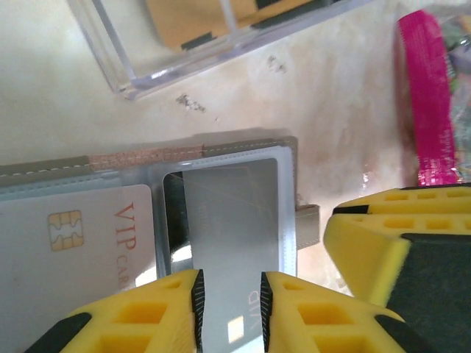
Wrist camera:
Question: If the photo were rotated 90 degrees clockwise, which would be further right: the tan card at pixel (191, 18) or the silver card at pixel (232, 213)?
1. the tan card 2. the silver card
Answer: 1. the tan card

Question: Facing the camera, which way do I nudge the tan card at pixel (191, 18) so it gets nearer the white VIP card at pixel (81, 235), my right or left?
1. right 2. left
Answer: 1. right

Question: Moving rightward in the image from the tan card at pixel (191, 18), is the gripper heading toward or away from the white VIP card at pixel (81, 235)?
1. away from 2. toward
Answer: 1. away from

